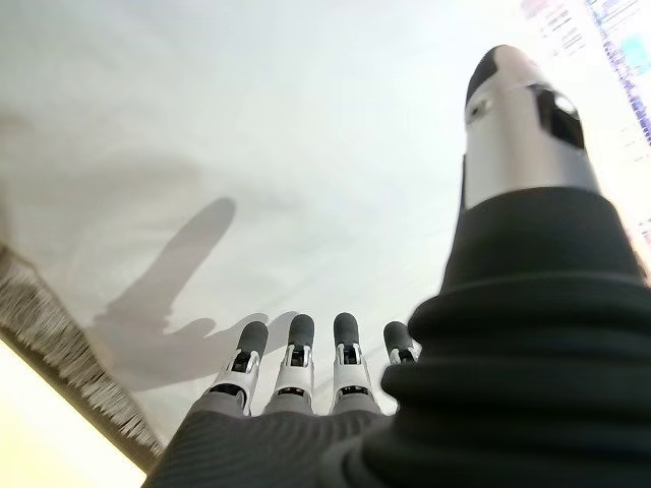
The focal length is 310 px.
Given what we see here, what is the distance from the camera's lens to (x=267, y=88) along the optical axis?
6.86 inches

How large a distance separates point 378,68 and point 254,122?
8.5 centimetres

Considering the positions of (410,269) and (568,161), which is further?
(410,269)

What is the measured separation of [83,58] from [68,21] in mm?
18

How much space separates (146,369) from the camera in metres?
0.219

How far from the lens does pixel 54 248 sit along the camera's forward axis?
19.2 centimetres

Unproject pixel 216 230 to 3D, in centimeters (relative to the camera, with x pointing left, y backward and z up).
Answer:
(6.4, -19.7, 1.1)

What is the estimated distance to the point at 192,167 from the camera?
0.583ft

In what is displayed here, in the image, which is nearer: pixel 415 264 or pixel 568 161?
pixel 568 161

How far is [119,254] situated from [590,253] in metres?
0.221

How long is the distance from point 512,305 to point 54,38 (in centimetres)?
21.7

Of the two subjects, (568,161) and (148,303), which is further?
(148,303)

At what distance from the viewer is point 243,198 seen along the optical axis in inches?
7.49

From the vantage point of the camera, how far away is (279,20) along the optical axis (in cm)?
16.9

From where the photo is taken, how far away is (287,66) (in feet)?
0.577

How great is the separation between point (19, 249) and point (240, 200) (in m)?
0.138

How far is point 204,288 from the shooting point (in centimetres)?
20.7

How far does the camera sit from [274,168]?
0.607 feet

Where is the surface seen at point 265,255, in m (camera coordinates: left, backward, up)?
(0.034, -0.206, -0.005)

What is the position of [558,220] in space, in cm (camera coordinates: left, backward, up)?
(-4.0, -5.2, 0.5)

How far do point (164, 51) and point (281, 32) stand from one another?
0.203 ft
